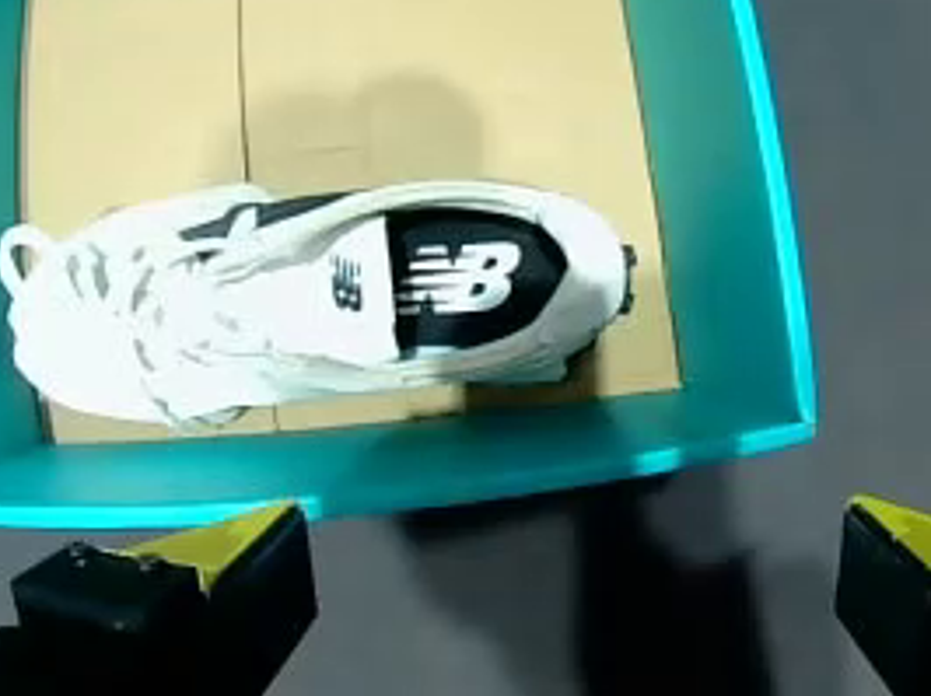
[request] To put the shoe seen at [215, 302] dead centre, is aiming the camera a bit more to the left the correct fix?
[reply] yes
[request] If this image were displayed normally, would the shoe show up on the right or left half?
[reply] left
